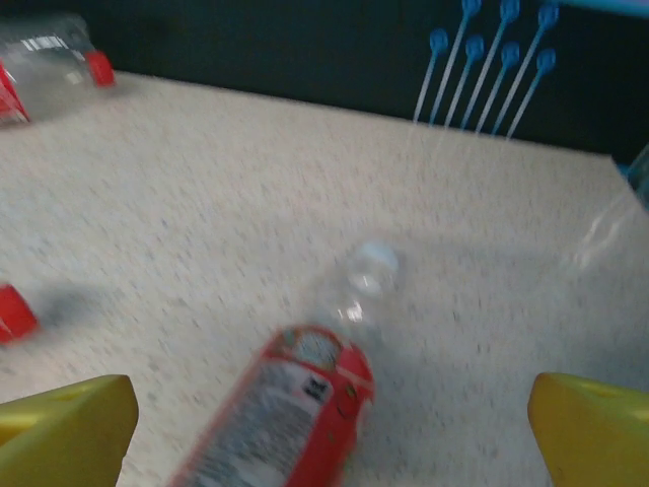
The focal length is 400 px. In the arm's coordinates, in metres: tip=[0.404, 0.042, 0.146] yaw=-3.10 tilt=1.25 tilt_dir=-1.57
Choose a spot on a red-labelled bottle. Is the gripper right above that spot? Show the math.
Red-labelled bottle: pixel (289, 420)
Spot straight below the gripper: (304, 481)
Gap right in the image ≈ -0.007 m
Gap up in the image ≈ 0.021 m
Image right, in the arm's axes = (cos(yaw), sin(yaw)) = (cos(-3.10), sin(-3.10)) = (-0.999, -0.042)
Image up, in the arm's axes = (-sin(yaw), cos(yaw)) = (0.042, -0.999)
Move = gap right × image right + gap up × image up = -0.007 × (-0.999, -0.042) + 0.021 × (0.042, -0.999) = (0.008, -0.021) m
Goal = tip + move = (0.404, 0.042) + (0.008, -0.021) = (0.412, 0.021) m
Length of the move = √(0.008² + (-0.021)²) = 0.022 m
Lined up (within 0.02 m)? 0.022 ≥ 0.02, so no
